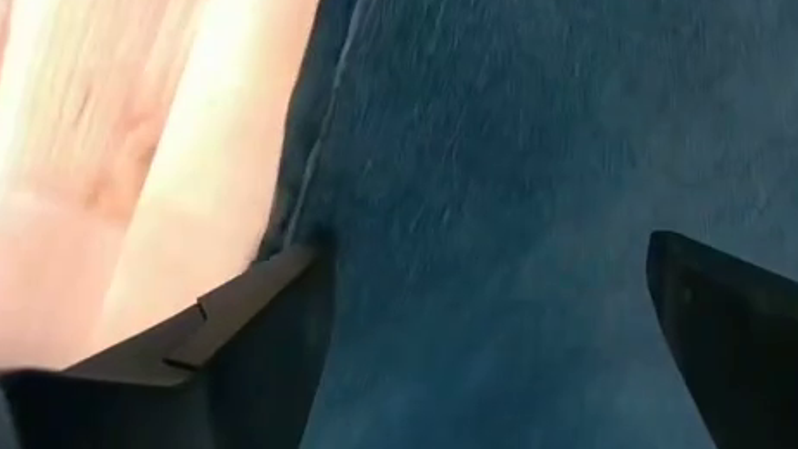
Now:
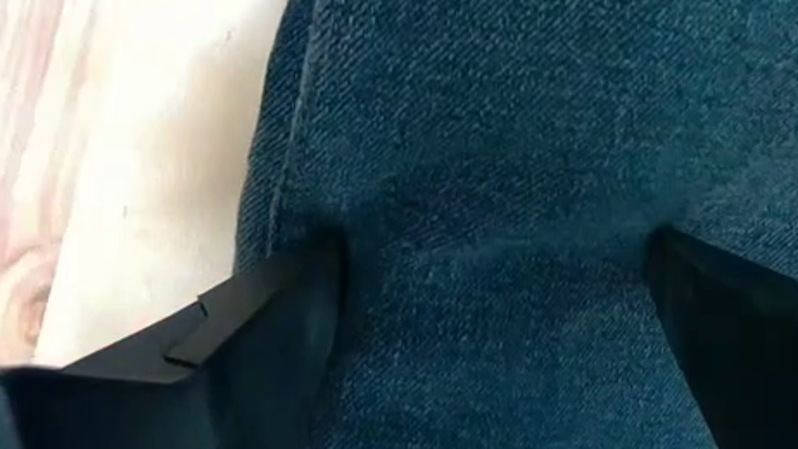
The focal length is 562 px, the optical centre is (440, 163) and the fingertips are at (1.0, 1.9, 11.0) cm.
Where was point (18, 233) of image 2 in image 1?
[140, 106]
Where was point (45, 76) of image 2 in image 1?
out of view
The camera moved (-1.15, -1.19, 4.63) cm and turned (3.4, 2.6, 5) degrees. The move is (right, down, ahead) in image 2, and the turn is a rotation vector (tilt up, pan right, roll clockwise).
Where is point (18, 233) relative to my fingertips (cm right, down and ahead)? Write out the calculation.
Same point in image 1: (140, 106)
Lens distortion: small
With the camera's turn undone = (140, 106) rotated by (-3.4, -2.6, -5) degrees = (105, 167)
Parallax in x = 105 - 18 = 87 px
Pixels from centre = 105 - 440 = -335 px
Depth = (focal length * move right - pixels from centre * move ahead) / parallax = (562 * (-1.15) - (-335) * 4.63) / 87 = (-646.3 - (-1551.05)) / 87 = 904.75 / 87 = 10.4 cm
Right of the camera = (x - centre x) * depth / focal length = (18 - 440) * 10.4 / 562 = -7.8 cm
Down from the camera = (y - centre y) * depth / focal length = (233 - 163) * 10.4 / 562 = 1.3 cm
From the fingertips = (right, down, depth) - fingertips = (-7.8, 1.3, 10.4) - (1.0, 1.9, 11.0) = (-8.8, -0.6, -0.6) cm
Between the fingers? no
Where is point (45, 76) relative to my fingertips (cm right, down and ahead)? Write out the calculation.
Same point in image 1: out of view, so can't triangulate
Depth by eye: about 9.6 cm
Right of the camera = (x - centre x) * depth / focal length = (45 - 440) * 9.6 / 562 = -6.7 cm
Down from the camera = (y - centre y) * depth / focal length = (76 - 163) * 9.6 / 562 = -1.5 cm
From the fingertips = (right, down, depth) - fingertips = (-6.7, -1.5, 9.6) - (1.0, 1.9, 11.0) = (-7.7, -3.4, -1.4) cm
Between the fingers? no
